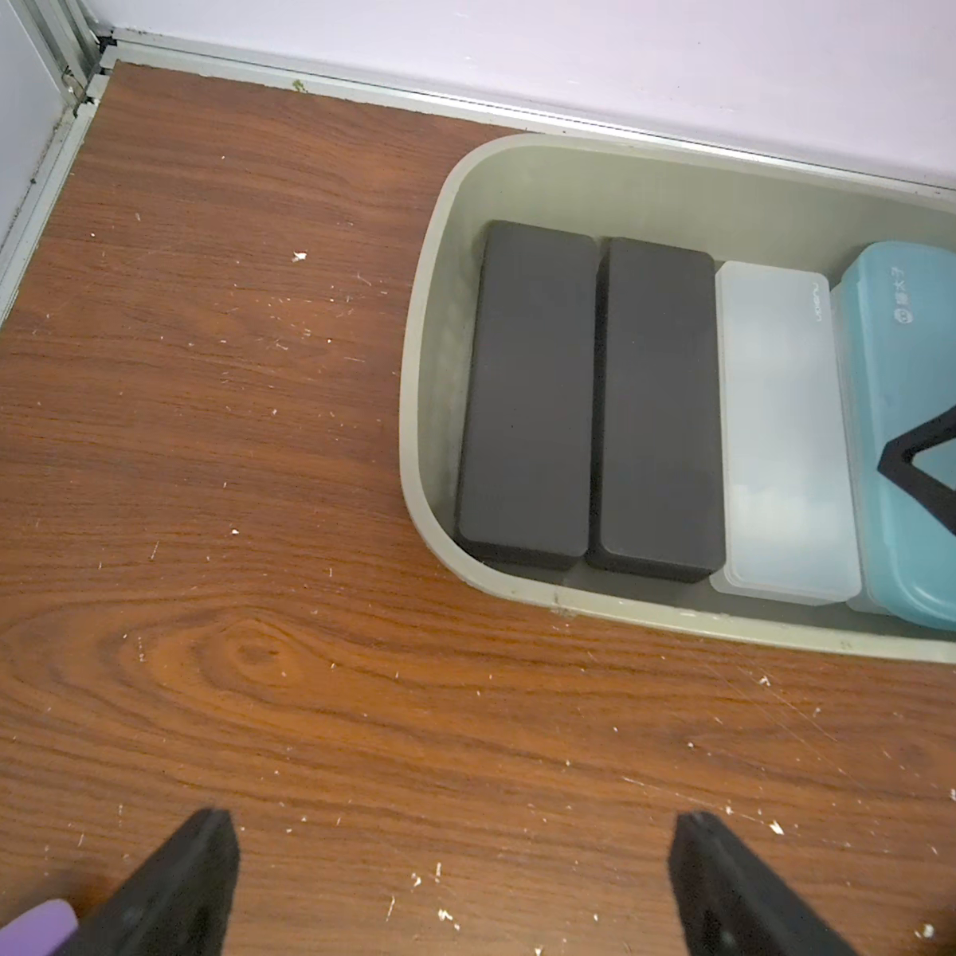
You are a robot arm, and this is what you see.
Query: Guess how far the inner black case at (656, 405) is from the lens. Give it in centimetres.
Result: 30.1
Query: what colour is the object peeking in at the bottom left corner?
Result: it's purple.
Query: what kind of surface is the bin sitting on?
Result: it's sitting on a brown surface with a wood-grain look.
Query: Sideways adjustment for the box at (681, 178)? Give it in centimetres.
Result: right by 13.8
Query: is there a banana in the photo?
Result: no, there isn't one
